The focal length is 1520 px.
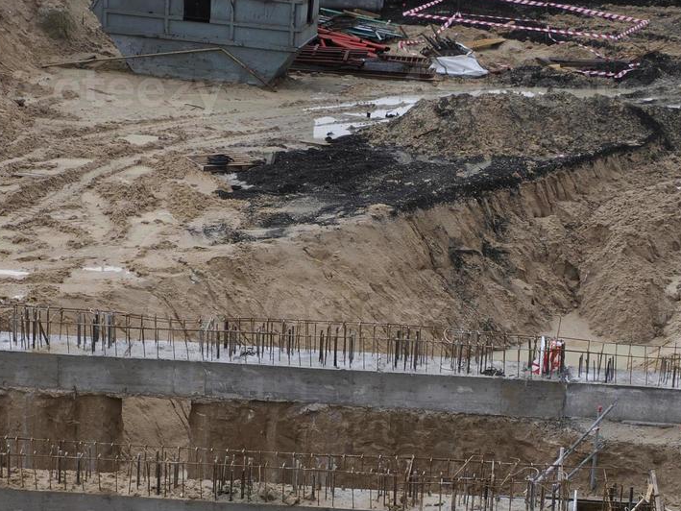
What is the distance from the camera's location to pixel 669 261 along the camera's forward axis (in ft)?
85.2

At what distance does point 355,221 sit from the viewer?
23907mm

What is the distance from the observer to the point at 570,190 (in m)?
27.5

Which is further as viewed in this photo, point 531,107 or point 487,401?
point 531,107

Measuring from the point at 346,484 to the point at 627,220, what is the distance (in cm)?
1014

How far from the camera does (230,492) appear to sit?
1619 centimetres

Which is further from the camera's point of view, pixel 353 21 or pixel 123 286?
pixel 353 21

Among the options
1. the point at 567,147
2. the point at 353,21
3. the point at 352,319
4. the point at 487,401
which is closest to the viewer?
the point at 487,401

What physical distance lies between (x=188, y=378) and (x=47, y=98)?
41.4 ft

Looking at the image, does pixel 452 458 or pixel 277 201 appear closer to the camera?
pixel 452 458

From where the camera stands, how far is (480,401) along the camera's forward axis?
60.2 ft

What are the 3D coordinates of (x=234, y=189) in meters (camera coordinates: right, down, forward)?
(-1.74, -1.08, 25.36)

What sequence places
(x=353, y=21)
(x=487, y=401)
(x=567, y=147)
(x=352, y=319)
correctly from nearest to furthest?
(x=487, y=401)
(x=352, y=319)
(x=567, y=147)
(x=353, y=21)

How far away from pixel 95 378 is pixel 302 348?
283 centimetres

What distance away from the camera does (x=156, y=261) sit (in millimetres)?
22101

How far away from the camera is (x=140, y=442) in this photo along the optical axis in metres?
18.8

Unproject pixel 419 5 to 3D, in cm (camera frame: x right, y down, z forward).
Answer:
(199, -627, 3845)

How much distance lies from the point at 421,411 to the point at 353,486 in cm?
123

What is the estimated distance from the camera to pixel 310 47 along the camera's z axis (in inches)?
1278

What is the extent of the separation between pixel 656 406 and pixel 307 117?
1284cm

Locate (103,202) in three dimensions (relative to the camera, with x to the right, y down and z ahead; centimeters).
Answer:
(-378, -84, 2456)

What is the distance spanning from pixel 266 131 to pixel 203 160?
7.53ft

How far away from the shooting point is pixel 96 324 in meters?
18.6
